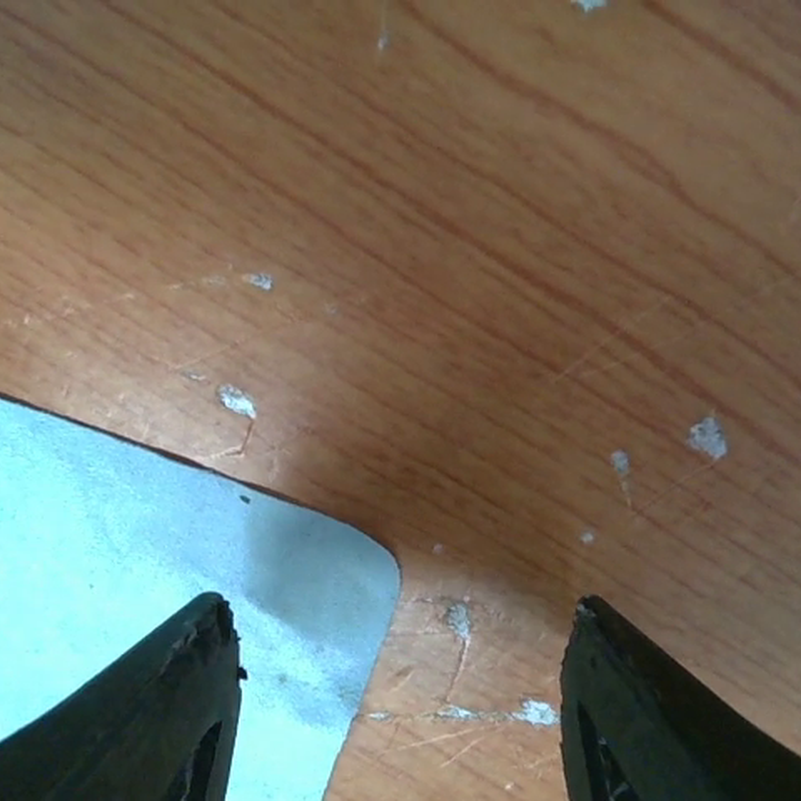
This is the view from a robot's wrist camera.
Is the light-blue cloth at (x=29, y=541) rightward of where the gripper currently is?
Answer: no
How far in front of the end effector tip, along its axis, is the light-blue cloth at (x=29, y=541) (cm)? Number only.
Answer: 1.4
